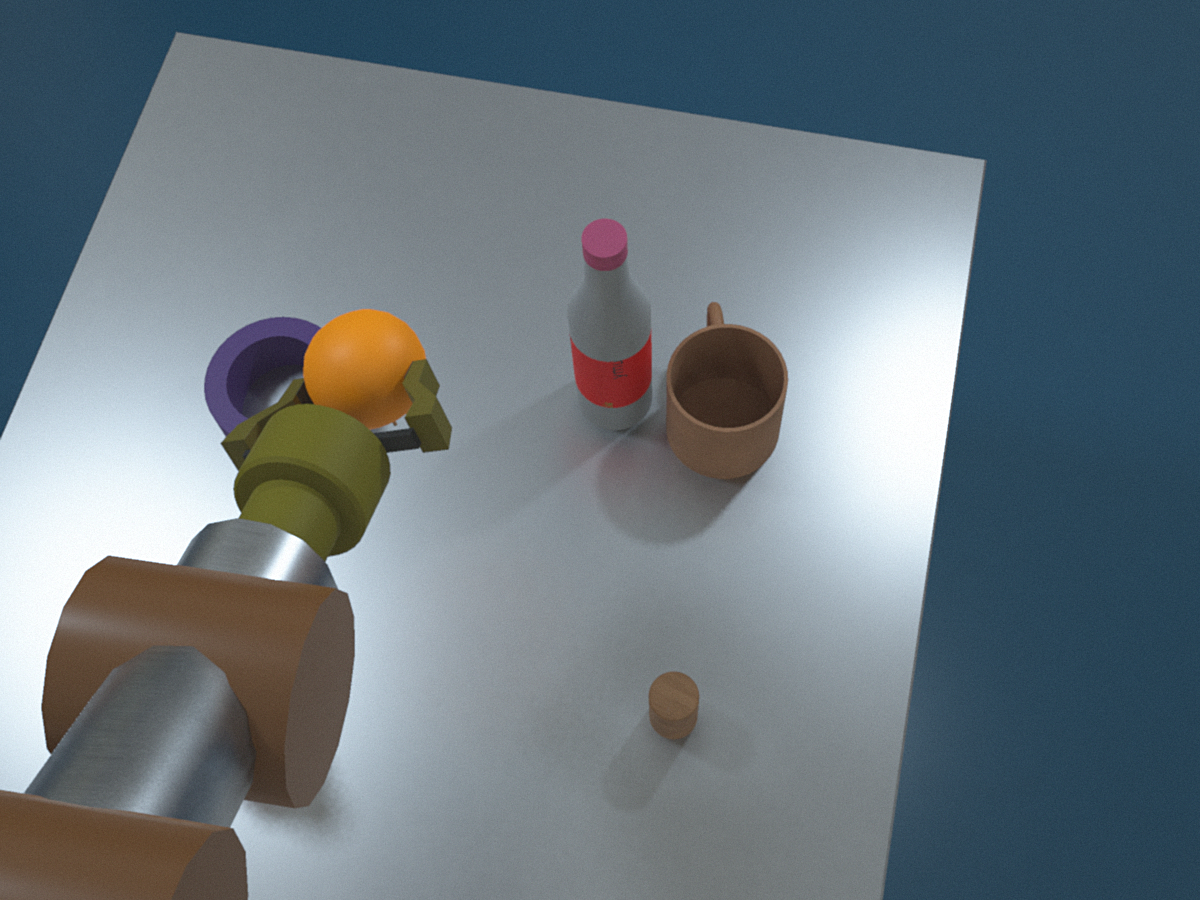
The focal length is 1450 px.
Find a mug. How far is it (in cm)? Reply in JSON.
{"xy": [725, 396], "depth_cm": 115.0}
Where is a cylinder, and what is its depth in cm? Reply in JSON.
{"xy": [673, 705], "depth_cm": 99.6}
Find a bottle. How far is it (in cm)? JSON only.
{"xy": [610, 332], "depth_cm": 101.1}
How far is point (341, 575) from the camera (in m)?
1.104
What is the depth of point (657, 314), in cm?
118.8
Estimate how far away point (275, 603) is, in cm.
66.6
